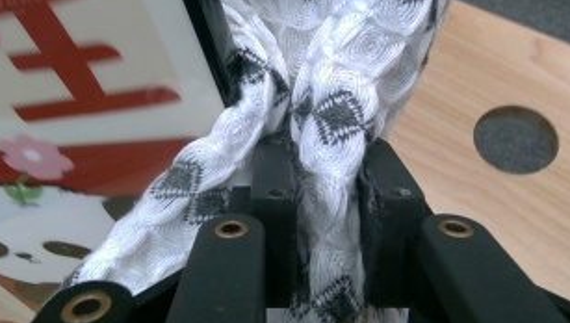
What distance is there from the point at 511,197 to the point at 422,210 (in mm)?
203

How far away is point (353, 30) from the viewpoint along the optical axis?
0.276ft

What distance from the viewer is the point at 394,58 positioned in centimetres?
8.5

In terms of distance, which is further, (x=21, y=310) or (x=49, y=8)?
(x=21, y=310)

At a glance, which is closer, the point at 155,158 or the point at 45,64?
the point at 45,64

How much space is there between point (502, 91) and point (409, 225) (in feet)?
0.790

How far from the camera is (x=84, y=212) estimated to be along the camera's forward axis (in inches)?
5.57

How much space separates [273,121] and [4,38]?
64 mm

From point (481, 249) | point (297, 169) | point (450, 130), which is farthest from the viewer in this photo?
point (450, 130)

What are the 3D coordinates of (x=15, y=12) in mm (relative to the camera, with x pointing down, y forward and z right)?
(-32, 85, -58)

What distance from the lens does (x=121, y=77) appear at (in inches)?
3.89

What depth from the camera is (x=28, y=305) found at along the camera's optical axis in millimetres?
212

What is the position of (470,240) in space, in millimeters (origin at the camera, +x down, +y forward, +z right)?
(13, 68, 31)

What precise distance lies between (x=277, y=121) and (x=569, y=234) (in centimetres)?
21.8

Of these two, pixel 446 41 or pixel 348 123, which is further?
pixel 446 41

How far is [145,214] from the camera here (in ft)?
0.282

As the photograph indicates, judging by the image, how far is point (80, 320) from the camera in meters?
0.055

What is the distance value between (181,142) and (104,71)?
0.026 metres

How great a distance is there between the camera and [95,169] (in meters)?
0.126

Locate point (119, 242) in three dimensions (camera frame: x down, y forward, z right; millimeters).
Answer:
(17, 84, -34)

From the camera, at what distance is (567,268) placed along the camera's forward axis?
0.223 m

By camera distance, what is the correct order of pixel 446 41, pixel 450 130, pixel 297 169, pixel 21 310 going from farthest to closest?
pixel 446 41, pixel 450 130, pixel 21 310, pixel 297 169
